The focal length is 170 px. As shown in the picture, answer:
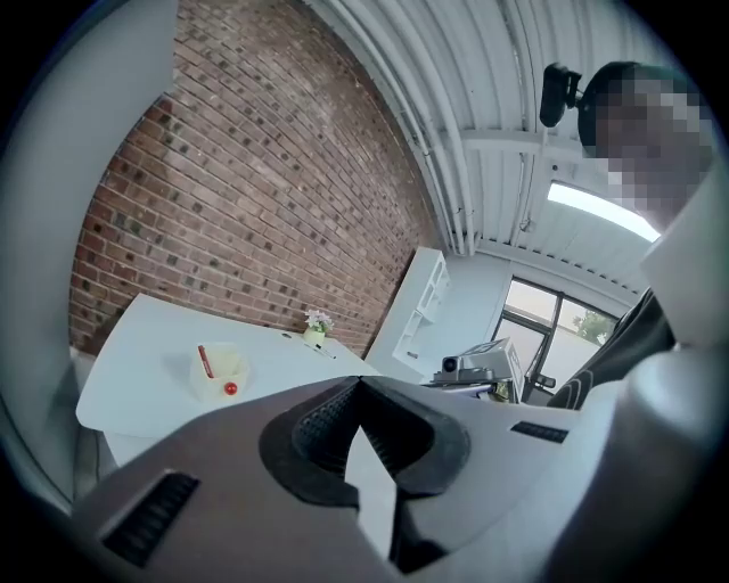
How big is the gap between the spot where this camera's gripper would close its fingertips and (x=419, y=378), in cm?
152.2

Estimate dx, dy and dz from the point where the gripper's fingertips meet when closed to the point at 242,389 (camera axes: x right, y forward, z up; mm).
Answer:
(-323, 247, -205)

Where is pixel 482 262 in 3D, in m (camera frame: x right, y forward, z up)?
(1.929, 2.446, 0.462)

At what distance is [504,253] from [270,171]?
312.4cm

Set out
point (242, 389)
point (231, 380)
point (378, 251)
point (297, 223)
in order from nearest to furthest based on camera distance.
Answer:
point (231, 380) < point (242, 389) < point (297, 223) < point (378, 251)

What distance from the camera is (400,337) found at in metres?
1.57

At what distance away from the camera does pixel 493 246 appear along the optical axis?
236.6 cm

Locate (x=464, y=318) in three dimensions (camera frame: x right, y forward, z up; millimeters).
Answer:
(1488, 2310, -404)

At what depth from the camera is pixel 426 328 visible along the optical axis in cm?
248.3

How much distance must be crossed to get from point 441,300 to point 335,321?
157.9 cm

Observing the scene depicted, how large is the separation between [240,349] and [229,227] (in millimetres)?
513

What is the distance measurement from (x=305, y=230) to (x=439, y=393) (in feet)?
3.18

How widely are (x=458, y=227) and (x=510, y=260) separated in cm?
121.7

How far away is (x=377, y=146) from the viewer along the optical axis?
103.8cm

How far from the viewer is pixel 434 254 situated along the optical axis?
166.8cm

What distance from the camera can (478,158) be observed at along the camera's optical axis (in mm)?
1338

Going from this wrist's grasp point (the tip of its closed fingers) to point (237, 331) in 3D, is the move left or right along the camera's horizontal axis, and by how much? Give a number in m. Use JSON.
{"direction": "left", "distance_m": 0.557}

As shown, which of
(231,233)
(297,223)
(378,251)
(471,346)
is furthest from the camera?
(471,346)

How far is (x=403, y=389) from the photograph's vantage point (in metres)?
0.09

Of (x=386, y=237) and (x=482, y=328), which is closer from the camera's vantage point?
(x=386, y=237)

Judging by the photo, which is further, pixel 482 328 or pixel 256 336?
pixel 482 328

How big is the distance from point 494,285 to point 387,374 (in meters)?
2.12

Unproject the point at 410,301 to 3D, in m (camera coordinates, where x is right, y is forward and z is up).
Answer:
(0.461, 1.635, -0.100)

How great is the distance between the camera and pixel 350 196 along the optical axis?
1029mm

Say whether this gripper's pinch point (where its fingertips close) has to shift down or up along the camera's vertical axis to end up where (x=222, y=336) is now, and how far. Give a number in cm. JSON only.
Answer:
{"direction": "down", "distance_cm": 12.2}

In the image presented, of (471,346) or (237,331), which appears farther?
(471,346)

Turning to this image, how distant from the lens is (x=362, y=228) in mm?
1203
